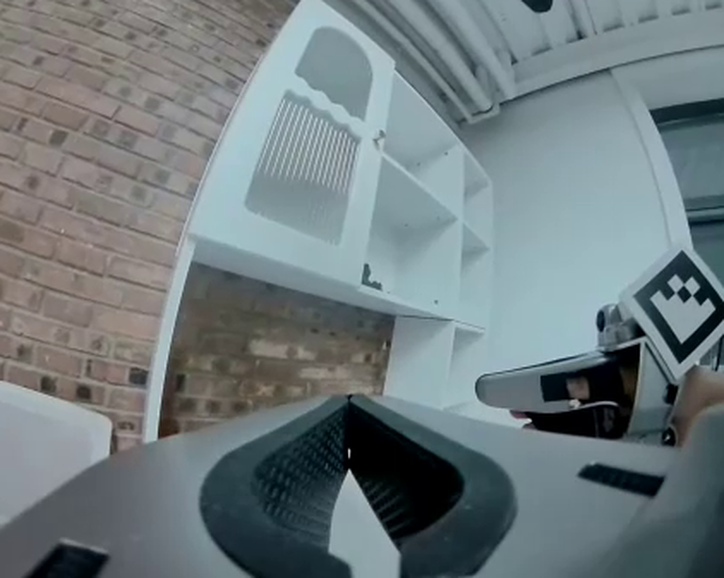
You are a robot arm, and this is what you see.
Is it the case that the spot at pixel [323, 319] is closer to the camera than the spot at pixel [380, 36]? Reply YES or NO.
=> YES
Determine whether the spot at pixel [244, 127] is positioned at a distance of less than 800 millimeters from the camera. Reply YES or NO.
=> YES
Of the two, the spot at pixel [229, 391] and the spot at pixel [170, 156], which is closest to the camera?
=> the spot at pixel [170, 156]
